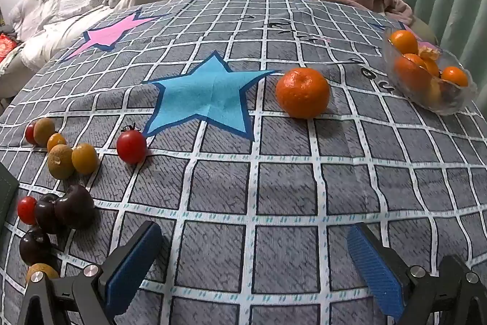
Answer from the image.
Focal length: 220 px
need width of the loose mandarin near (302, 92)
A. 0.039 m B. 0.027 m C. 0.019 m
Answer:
A
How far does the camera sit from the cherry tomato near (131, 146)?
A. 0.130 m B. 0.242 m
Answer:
A
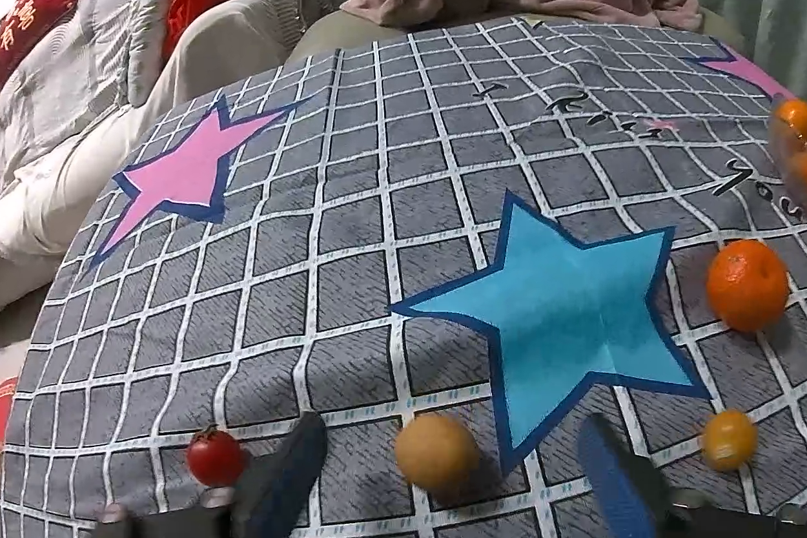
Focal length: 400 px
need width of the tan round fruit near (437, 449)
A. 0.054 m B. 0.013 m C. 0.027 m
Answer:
C
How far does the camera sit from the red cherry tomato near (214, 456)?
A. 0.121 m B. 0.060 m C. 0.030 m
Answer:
A
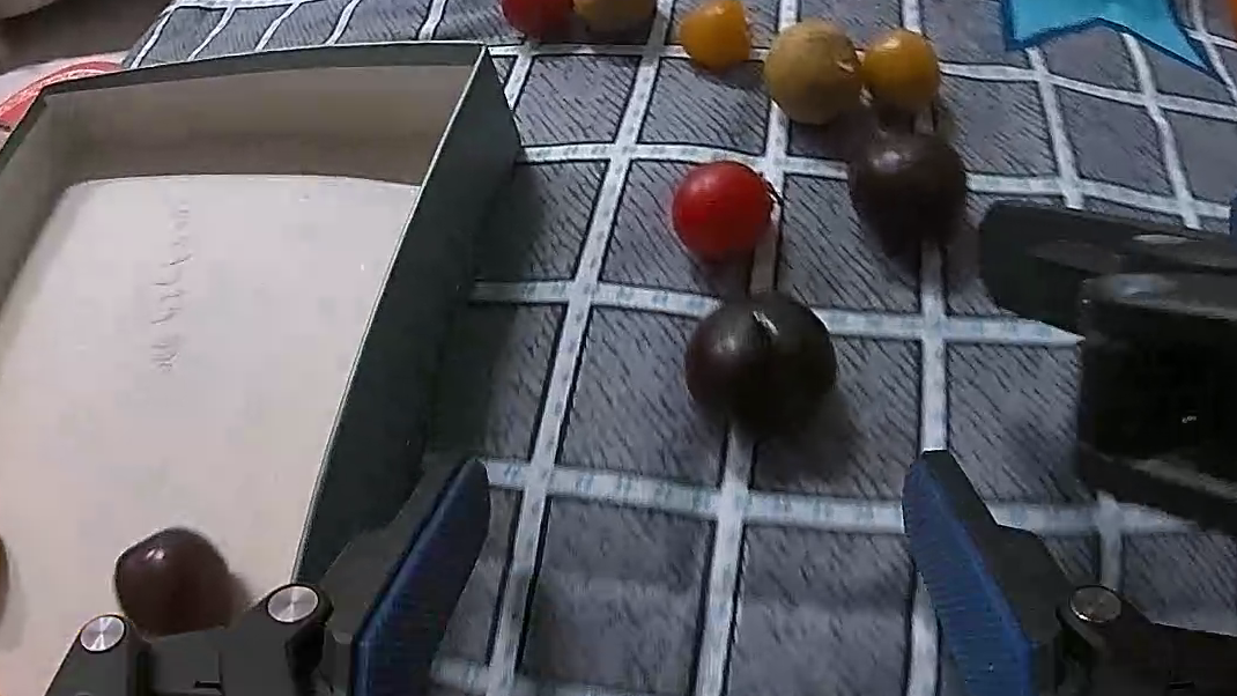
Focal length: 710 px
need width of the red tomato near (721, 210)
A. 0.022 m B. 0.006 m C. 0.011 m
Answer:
A
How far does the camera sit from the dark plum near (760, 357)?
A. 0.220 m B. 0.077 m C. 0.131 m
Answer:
C
